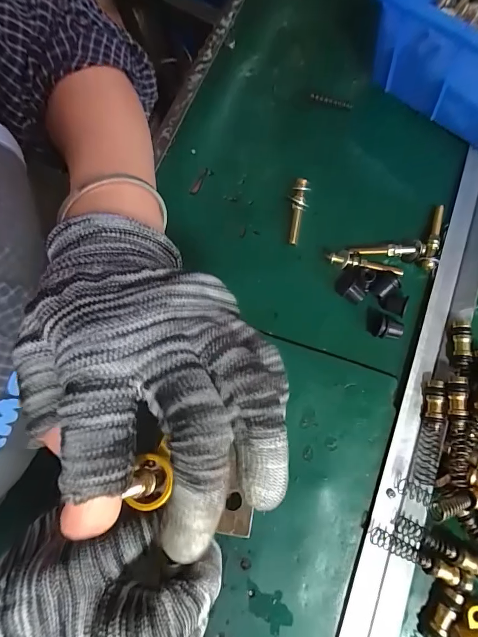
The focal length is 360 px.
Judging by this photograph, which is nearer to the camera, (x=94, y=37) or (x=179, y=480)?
(x=179, y=480)

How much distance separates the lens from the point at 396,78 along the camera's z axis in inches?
13.58

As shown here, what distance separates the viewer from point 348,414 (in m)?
0.270

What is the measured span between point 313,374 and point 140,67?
0.847 feet

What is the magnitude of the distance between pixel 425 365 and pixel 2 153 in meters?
0.294

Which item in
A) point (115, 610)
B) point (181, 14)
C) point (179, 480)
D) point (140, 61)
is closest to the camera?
point (179, 480)

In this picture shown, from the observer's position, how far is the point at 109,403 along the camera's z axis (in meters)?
0.113

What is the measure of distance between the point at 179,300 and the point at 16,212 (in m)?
0.124

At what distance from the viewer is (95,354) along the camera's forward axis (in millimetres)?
115

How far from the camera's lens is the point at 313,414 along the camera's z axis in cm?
27.6

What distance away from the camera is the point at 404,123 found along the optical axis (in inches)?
13.58

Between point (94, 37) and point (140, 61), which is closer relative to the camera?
point (94, 37)

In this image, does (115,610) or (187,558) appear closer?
(187,558)

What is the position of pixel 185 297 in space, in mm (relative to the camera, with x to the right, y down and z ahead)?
(-18, -7, 134)

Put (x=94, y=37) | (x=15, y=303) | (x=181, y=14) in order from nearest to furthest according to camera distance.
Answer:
(x=15, y=303) → (x=94, y=37) → (x=181, y=14)

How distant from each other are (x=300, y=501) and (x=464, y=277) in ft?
0.734

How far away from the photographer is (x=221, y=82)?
1.295 feet

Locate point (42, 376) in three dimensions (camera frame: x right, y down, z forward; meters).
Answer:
(-0.067, 0.021, 0.132)

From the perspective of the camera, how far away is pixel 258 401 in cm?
11.8

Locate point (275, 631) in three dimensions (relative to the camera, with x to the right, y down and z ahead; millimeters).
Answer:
(26, 214, 236)

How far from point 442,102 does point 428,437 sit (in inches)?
11.60

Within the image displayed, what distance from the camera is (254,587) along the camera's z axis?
243mm

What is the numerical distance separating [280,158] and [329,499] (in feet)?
1.004
